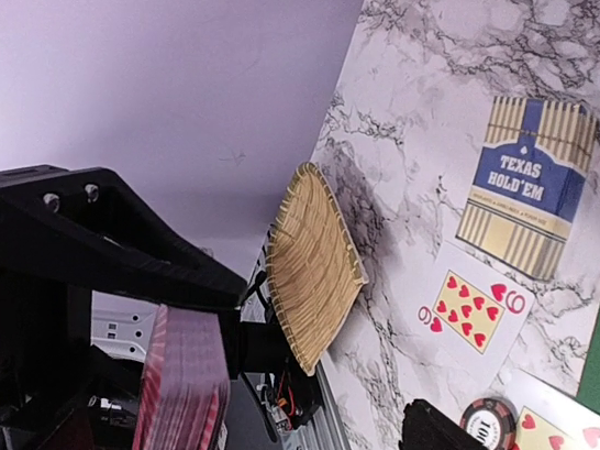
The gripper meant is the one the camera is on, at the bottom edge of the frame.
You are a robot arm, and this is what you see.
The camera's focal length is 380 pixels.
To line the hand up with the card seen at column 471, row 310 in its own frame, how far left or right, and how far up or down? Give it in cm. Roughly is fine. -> You'd move 14 cm to the right and 4 cm down.
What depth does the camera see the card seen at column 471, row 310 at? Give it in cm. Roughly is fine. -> The depth is 20 cm.
